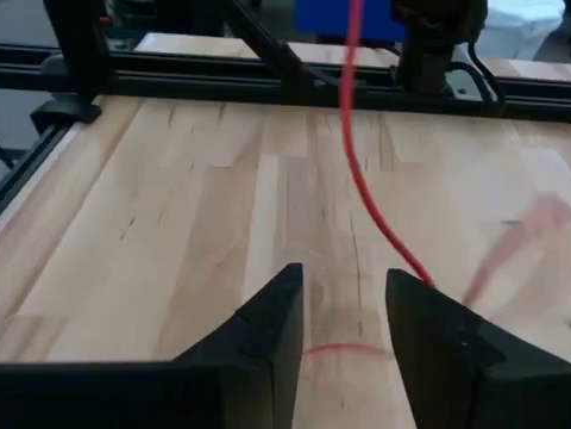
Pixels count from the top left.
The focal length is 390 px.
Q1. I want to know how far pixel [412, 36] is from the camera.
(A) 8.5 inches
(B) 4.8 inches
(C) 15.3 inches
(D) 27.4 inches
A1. C

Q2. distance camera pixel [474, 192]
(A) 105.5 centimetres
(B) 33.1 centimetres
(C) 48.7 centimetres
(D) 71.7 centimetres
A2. B

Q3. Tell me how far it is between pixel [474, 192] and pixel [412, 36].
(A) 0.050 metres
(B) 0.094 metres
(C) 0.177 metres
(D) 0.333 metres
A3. C

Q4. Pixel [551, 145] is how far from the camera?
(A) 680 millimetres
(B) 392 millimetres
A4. B

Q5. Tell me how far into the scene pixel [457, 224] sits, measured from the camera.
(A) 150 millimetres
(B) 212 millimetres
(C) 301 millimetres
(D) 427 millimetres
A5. C

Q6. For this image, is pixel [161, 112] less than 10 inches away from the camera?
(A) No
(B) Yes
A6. A

